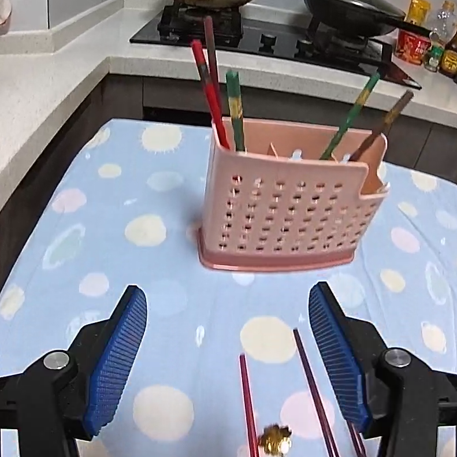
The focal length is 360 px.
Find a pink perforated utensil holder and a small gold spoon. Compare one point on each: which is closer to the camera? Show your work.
Pink perforated utensil holder: at (283, 211), depth ~ 32.4 cm
Small gold spoon: at (274, 441), depth ~ 22.6 cm
Compare the depths: 22.6 < 32.4
Closer: small gold spoon
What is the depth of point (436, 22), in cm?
106.9
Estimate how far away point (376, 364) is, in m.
0.075
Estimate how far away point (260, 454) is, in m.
0.224
